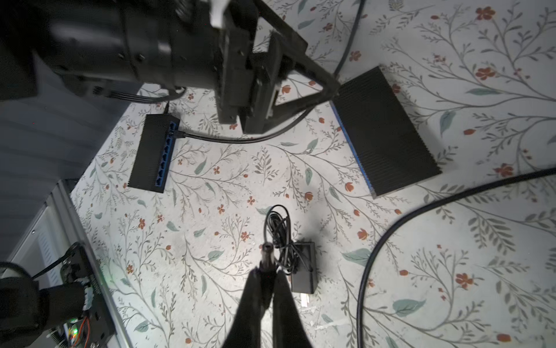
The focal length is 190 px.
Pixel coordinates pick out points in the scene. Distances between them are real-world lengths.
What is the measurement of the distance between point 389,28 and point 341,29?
0.065 m

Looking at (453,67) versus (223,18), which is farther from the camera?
(453,67)

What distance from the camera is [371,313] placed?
217mm

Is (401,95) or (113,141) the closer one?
(401,95)

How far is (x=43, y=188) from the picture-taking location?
1.641ft

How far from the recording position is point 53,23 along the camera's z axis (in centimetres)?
10.9

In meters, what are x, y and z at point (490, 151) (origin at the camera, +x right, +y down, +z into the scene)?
(0.238, -0.018, 0.208)

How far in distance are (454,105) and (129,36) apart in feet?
1.062

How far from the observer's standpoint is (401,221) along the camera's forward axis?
8.59 inches

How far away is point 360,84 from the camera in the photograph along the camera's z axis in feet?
0.810

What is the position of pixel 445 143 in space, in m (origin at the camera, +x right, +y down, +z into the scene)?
(0.205, -0.028, 0.224)

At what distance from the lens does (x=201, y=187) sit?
34.0cm

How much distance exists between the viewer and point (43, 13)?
0.350 ft

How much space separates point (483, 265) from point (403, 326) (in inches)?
3.81

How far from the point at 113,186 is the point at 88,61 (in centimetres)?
39.1

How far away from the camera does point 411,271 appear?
212 millimetres

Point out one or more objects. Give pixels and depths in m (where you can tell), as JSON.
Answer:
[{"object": "thin cord", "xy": [278, 229]}, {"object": "plug", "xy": [266, 251], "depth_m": 0.086}]
